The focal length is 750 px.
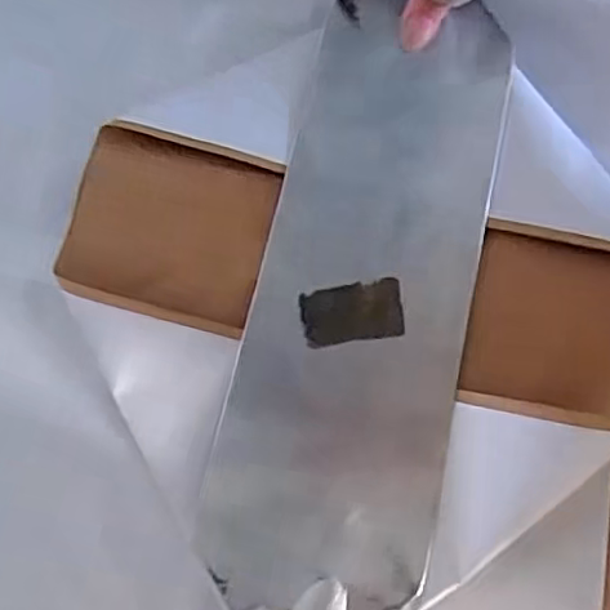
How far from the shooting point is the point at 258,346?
1.080ft

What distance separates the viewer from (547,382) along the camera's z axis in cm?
32.1

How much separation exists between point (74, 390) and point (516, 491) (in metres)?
0.193

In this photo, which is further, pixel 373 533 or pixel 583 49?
pixel 583 49

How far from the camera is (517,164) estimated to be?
353mm

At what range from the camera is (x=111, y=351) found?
0.331 m

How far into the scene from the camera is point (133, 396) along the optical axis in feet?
1.073

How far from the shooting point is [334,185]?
1.138 ft

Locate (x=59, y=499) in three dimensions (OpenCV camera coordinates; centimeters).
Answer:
(-10.2, 8.0, 32.6)

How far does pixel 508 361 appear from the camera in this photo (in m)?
0.328

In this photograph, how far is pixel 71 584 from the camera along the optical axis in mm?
319

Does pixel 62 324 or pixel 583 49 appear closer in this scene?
pixel 62 324

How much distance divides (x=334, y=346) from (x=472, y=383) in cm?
6.2

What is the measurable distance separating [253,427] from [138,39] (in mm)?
200

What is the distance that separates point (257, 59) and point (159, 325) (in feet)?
0.465

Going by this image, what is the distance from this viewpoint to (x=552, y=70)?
1.211 feet

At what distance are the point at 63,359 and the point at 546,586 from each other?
0.223 meters

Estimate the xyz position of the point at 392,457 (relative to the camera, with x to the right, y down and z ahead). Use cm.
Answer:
(3.8, 6.5, 33.1)

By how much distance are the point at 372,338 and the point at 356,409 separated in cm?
3.1

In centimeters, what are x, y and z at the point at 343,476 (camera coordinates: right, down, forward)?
(1.7, 7.2, 32.9)

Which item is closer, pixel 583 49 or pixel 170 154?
pixel 170 154
